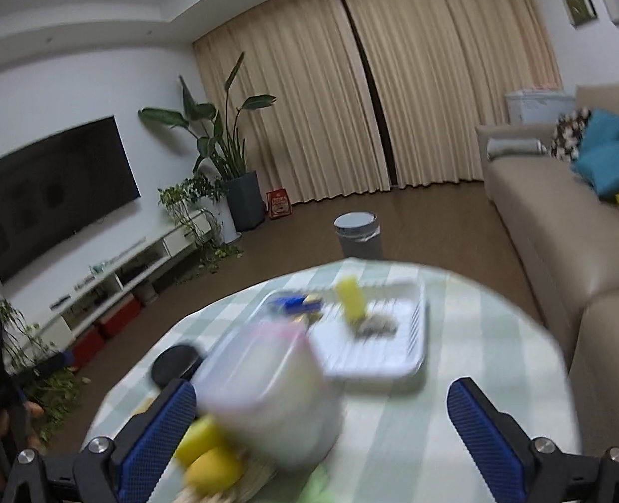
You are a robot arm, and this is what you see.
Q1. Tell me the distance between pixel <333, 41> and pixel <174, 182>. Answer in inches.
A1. Estimated: 77.5 inches.

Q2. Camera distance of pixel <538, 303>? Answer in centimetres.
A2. Depth: 90.1 centimetres.

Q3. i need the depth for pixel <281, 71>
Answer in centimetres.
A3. 269.2 centimetres, roughly.

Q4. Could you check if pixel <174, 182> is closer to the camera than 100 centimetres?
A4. no

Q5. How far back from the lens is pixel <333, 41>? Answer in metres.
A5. Approximately 2.386 metres.

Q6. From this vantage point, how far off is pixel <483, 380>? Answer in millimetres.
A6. The camera is 267 millimetres from pixel <483, 380>.

